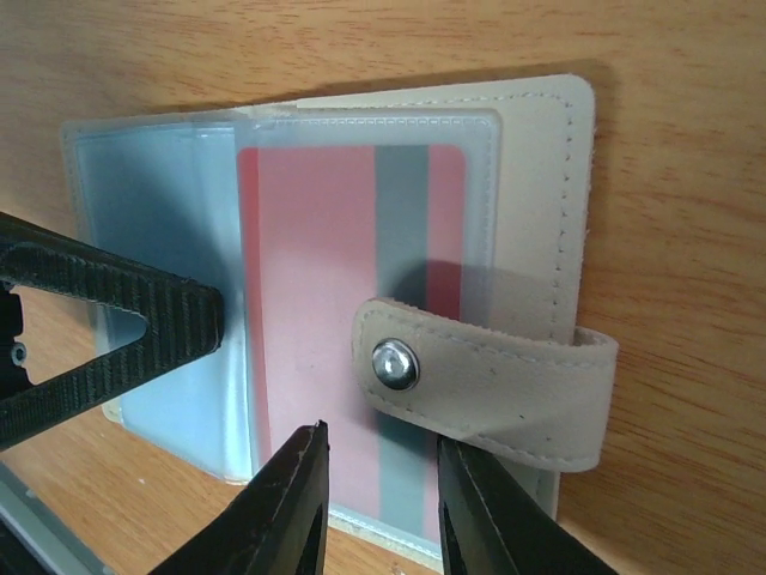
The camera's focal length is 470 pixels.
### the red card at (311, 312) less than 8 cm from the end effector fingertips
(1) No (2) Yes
(2) Yes

